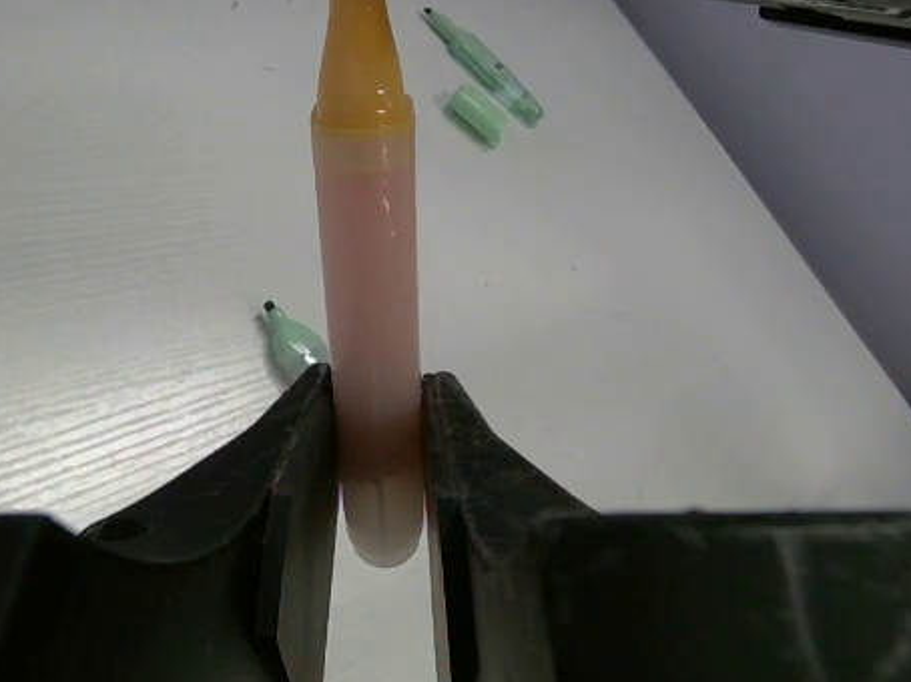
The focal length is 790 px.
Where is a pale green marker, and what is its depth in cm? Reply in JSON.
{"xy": [468, 47], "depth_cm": 56.7}
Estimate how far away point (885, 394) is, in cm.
64.9
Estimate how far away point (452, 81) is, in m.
0.55
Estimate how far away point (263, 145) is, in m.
0.42
